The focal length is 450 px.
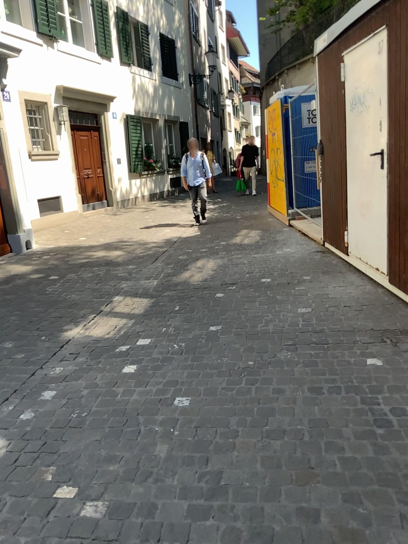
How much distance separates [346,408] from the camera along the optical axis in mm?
2357

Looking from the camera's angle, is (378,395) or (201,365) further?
(201,365)

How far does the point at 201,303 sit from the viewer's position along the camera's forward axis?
4230 mm

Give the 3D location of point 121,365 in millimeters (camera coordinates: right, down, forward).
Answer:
(-583, 662, 3121)

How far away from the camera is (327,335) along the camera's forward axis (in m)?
3.25

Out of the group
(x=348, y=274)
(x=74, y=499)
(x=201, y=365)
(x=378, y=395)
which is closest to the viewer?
(x=74, y=499)

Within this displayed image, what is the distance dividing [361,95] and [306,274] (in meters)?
1.83

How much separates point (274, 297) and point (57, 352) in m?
1.97

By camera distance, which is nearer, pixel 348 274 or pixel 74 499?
pixel 74 499

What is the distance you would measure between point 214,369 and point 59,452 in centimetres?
108

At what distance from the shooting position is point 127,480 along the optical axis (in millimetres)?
1993

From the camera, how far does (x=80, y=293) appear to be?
4.95 m

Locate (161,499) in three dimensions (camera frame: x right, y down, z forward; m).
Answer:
(-0.18, 0.95, 1.86)

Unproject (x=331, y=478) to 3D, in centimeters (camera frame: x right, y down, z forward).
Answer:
(53, 87, 188)

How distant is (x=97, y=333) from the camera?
12.3ft

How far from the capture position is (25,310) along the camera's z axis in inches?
176

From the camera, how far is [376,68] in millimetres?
3674

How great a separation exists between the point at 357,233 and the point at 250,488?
307cm

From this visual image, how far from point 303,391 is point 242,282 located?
2.30 metres

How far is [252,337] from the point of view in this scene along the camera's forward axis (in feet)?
11.0

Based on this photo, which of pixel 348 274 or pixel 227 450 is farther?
pixel 348 274

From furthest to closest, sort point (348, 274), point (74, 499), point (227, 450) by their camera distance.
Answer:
1. point (348, 274)
2. point (227, 450)
3. point (74, 499)

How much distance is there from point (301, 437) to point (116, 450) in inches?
35.6
